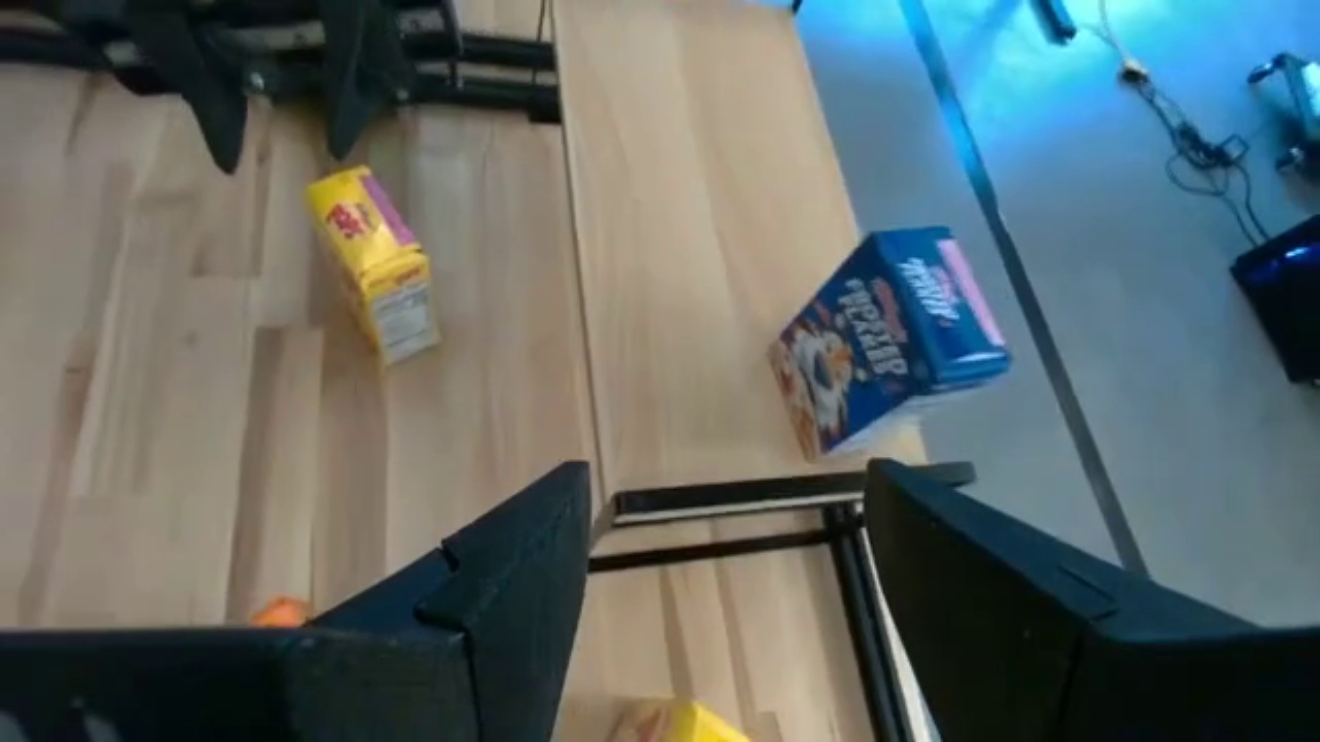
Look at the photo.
Question: Compared with the blue cereal box seen at (892,343), is the yellow cereal box seen at (374,248) further right or left in the photo?
Answer: left

Question: With the gripper fingers opening to 4.3 centimetres, is the blue cereal box seen at (892,343) narrow enough to fit between them?
Answer: No.

